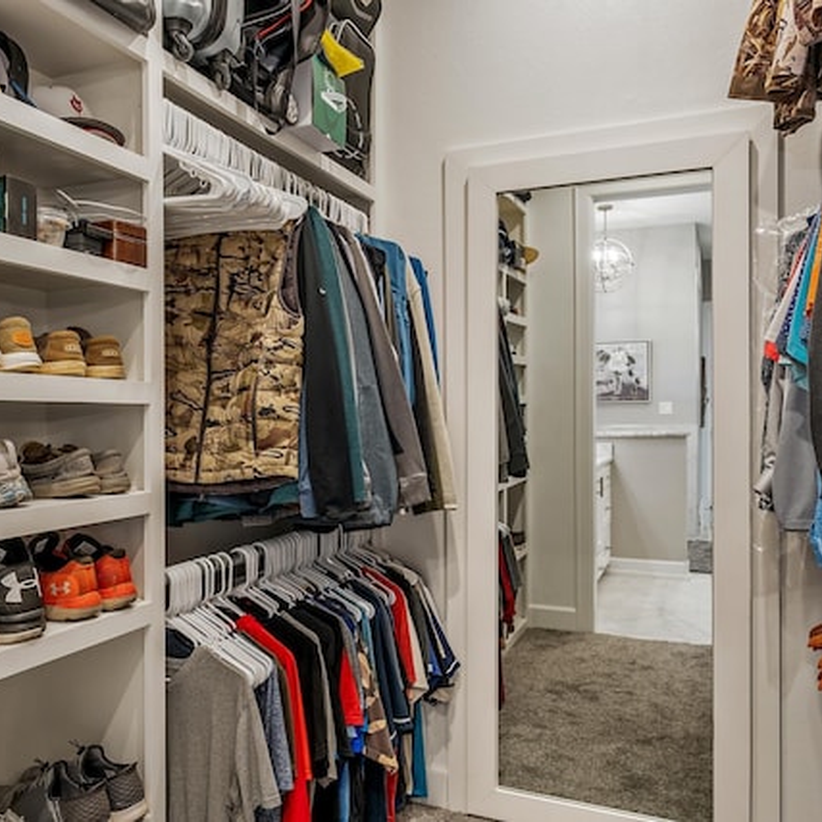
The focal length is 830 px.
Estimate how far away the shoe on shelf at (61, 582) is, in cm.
156.3
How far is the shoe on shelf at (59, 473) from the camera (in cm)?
158.1
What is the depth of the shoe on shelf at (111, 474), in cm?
167.2
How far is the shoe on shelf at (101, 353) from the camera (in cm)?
165.9
